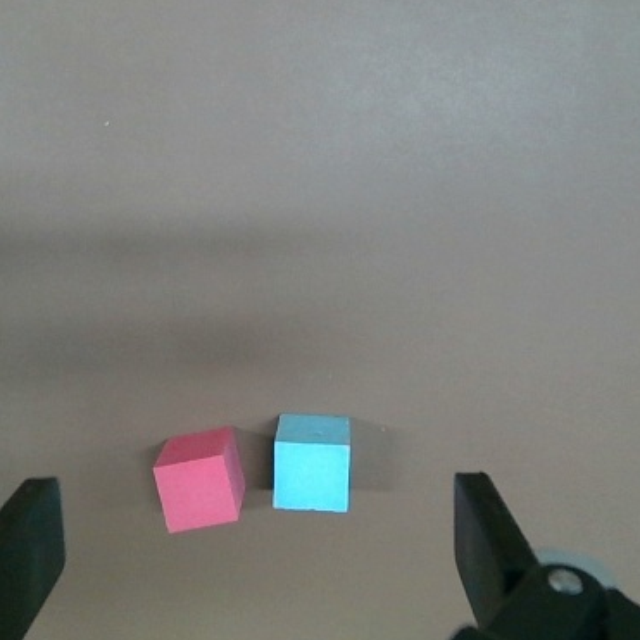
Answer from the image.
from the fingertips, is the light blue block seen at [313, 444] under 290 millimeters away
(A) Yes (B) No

B

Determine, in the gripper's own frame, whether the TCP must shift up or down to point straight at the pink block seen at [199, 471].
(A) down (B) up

A

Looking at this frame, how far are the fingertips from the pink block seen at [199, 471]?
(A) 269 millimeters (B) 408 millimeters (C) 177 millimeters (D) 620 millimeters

B

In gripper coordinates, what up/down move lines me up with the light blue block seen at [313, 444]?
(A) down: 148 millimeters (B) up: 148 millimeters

A

